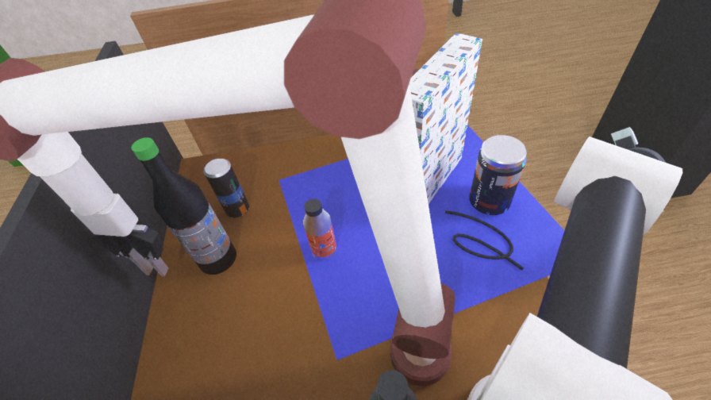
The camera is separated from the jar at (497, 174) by 69.1 centimetres.
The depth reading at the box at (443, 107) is 65.2 centimetres.
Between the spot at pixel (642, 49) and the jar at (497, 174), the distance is 156.4 centimetres.
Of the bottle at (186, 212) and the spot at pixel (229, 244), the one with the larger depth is the spot at pixel (229, 244).
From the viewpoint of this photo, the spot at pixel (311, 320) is 67.0 centimetres away.
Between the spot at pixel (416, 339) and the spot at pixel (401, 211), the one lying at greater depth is the spot at pixel (416, 339).
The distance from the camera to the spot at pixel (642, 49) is 170.4 centimetres.
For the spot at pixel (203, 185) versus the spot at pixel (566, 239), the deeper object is the spot at pixel (203, 185).
